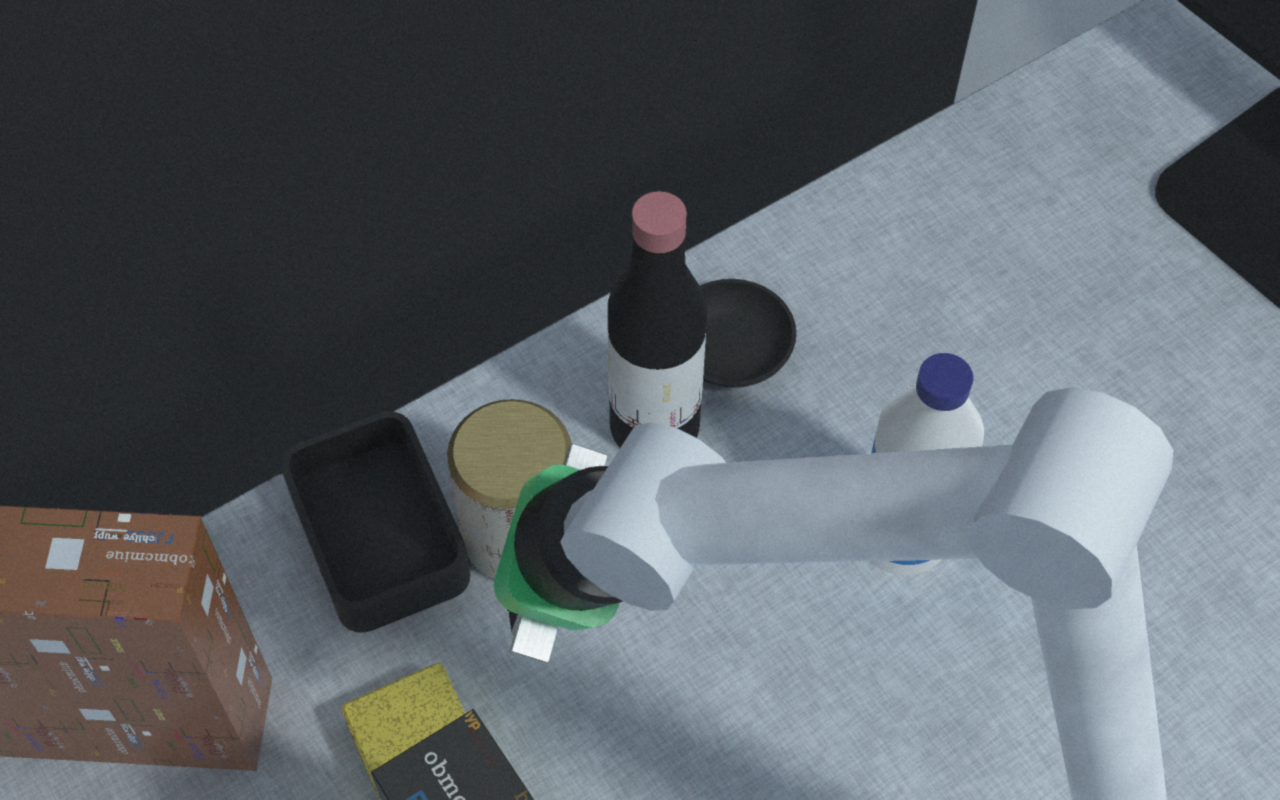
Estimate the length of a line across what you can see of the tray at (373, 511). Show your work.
Actual size ≈ 13.2 cm
Opposite edges: (340, 427), (414, 613)
Size in the image = sqrt((414 - 340)^2 + (613 - 427)^2) = 200 px
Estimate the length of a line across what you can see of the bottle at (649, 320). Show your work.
Actual size ≈ 5.8 cm
Opposite edges: (608, 320), (706, 320)
Size in the image = 706 - 608 = 98 px
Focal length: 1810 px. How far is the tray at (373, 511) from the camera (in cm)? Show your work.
Depth = focal length * actual size / size in the image = 1810 * 13.2 / 200 = 119.5 cm
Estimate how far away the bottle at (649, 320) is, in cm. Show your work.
Depth = focal length * actual size / size in the image = 1810 * 5.8 / 98 = 107.1 cm
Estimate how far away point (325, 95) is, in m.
1.472
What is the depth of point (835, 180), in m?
1.307
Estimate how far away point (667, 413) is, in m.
1.133
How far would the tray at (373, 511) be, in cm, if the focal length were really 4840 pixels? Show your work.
Depth = focal length * actual size / size in the image = 4840 * 13.2 / 200 = 319.4 cm
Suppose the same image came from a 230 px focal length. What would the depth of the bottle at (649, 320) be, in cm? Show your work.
Depth = focal length * actual size / size in the image = 230 * 5.8 / 98 = 13.6 cm
